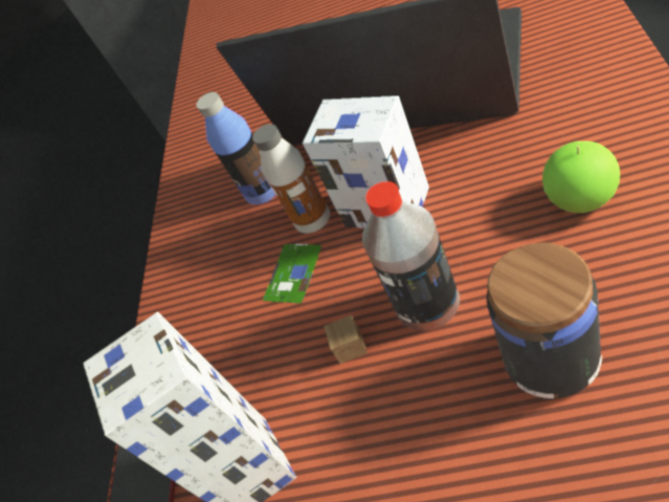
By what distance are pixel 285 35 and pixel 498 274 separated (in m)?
0.387

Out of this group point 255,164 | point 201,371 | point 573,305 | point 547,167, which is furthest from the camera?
point 255,164

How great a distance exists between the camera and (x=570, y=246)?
2.230 ft

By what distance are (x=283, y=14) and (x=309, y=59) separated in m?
0.466

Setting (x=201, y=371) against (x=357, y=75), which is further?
(x=357, y=75)

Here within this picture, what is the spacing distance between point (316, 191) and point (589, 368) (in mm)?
378

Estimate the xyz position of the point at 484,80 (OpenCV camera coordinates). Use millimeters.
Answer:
(178, -203, 771)

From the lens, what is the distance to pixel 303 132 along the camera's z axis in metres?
0.909

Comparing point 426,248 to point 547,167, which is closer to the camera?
point 426,248

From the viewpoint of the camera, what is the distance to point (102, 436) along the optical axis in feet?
5.200

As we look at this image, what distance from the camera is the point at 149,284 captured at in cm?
86.3

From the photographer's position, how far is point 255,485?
597mm

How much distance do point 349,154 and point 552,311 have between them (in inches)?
11.27

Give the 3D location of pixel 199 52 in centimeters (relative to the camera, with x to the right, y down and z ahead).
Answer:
(-25.3, -37.1, 120.3)

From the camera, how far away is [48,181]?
2.391 m

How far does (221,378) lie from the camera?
23.28 inches

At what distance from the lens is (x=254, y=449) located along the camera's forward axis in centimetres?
56.1

